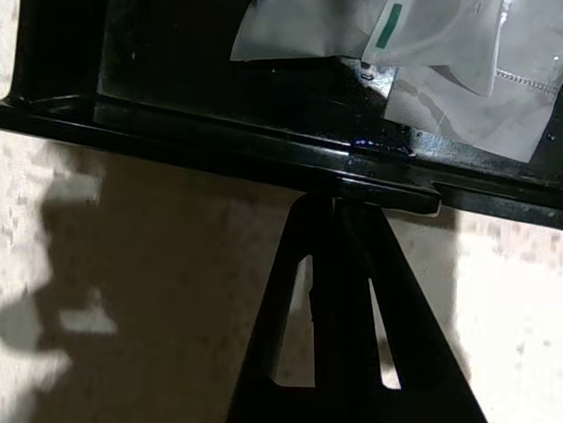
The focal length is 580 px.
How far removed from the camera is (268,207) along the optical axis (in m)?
0.164

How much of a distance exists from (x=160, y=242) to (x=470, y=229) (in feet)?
0.289

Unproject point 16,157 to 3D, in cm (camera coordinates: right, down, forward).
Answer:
(-7.3, -1.5, 16.1)

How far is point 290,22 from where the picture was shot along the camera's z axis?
0.458 ft

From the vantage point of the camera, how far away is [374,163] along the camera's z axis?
14.9 cm

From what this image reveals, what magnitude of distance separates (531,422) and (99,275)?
5.47 inches

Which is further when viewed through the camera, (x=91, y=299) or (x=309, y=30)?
(x=91, y=299)

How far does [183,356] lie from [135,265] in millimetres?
31

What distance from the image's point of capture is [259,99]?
0.154 meters

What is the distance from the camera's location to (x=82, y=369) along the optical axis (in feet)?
0.568

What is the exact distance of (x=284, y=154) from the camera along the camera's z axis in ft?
0.468

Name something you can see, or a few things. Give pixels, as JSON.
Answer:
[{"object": "small handle", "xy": [387, 197]}]

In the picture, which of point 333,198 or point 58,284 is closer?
point 333,198

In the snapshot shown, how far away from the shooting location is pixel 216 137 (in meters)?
0.147

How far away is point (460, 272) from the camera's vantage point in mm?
168

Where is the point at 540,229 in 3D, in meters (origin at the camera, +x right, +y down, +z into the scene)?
(0.074, 0.005, 0.166)

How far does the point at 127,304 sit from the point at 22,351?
0.036 metres
